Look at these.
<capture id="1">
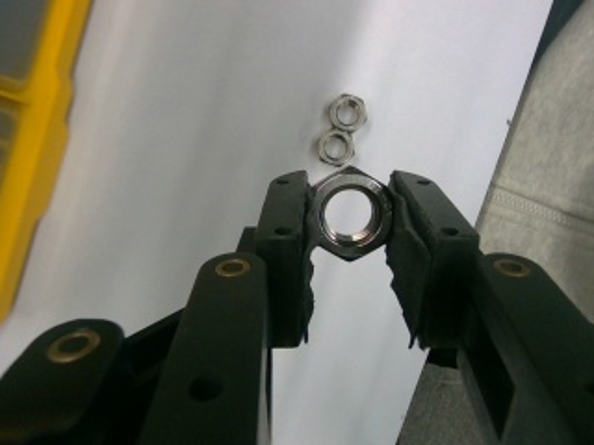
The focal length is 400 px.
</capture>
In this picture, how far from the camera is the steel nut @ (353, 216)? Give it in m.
The camera is 0.25 m from the steel nut @ (353, 216).
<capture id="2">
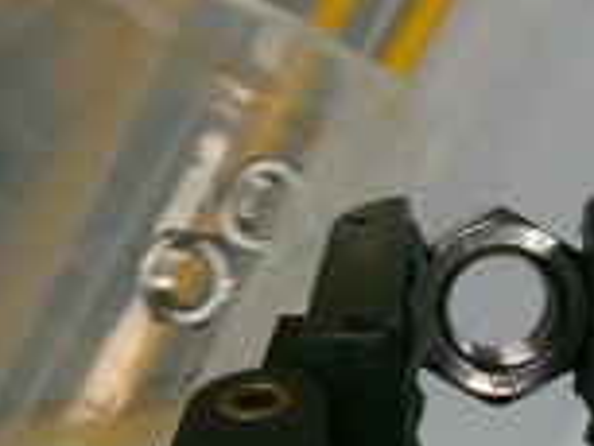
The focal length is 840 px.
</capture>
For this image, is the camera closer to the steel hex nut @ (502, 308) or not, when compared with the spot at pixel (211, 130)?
no
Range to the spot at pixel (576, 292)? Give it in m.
Approximately 0.10 m.
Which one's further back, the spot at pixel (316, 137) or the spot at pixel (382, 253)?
The spot at pixel (316, 137) is the more distant one.
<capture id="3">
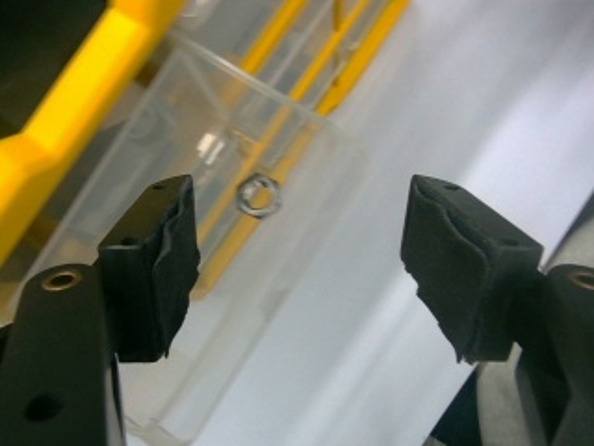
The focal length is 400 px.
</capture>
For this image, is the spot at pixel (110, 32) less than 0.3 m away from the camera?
yes
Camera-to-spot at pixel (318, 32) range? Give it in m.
0.29 m from the camera.
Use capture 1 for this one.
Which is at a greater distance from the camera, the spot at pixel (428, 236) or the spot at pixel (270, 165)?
That's the spot at pixel (270, 165).
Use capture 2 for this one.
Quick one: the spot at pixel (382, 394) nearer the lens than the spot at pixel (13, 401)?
yes
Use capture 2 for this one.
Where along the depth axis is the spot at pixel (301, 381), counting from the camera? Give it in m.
Approximately 0.08 m.
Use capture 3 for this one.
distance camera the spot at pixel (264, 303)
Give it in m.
That's 0.42 m.
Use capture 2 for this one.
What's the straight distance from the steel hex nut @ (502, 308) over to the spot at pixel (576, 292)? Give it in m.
Somewhere around 0.30 m.
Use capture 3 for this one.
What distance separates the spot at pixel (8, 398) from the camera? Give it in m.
I'd say 0.05 m.
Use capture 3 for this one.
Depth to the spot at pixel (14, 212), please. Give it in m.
It's about 0.12 m away.
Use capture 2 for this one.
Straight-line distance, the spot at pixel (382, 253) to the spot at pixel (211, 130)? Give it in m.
Somewhere around 0.18 m.
